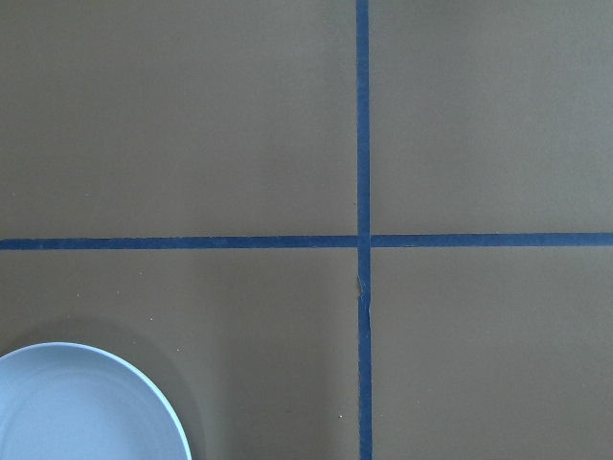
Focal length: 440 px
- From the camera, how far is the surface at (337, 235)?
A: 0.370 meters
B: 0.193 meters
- A: 0.370 meters
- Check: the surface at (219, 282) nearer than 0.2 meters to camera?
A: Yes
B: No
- B: No
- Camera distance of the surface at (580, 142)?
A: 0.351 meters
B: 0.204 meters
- A: 0.351 meters
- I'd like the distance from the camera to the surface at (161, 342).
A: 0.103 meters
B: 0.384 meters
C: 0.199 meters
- B: 0.384 meters
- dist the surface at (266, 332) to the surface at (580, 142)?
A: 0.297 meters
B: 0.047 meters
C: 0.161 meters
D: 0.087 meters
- A: 0.297 meters
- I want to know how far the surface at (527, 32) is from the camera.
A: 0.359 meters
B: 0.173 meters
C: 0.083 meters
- A: 0.359 meters
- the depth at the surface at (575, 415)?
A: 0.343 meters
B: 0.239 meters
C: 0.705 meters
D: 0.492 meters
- A: 0.343 meters
